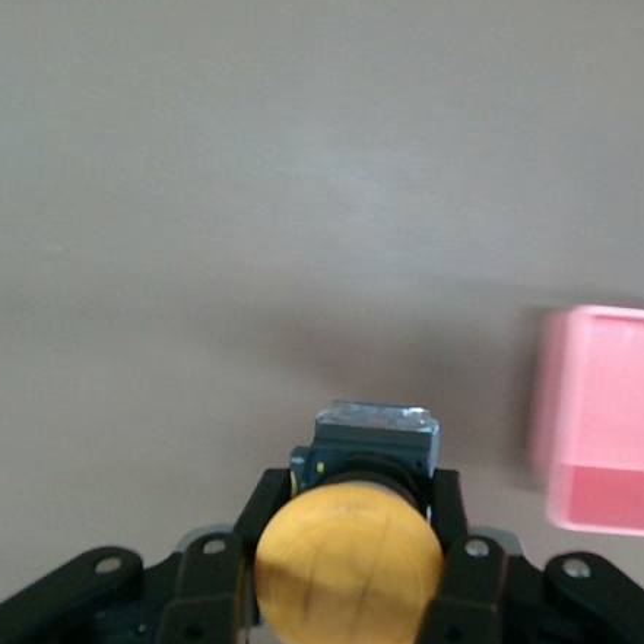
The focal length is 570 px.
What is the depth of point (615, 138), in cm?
33.1
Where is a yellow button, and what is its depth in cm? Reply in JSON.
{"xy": [346, 558], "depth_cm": 10.8}
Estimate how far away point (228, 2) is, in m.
0.320
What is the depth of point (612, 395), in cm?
33.7
